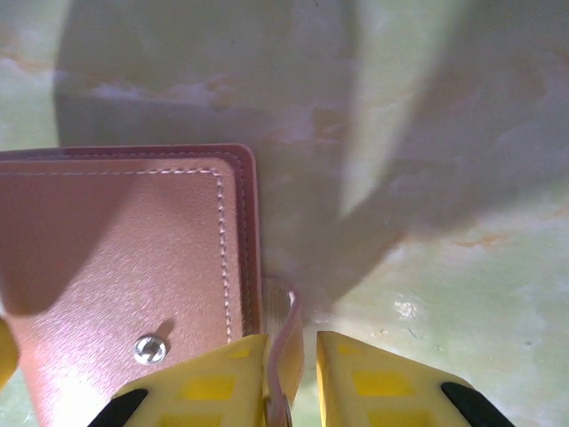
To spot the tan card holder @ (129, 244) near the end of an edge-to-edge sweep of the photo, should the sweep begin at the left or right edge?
right

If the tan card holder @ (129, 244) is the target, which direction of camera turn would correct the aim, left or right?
left

